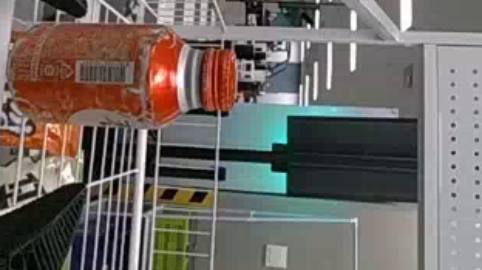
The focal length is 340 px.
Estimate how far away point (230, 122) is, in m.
2.141
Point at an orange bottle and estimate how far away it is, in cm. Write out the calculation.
Pixel: (99, 74)
Edge pixels: (9, 73), (236, 78)
Span in pixels = √((236 - 9)² + (78 - 73)²) = 227 px
True span ≈ 13.2 cm
Distance = focal length · true span / span in pixels = 340 · 13.2 / 227 = 19.8 cm
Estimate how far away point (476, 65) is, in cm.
38.9
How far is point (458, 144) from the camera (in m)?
0.383
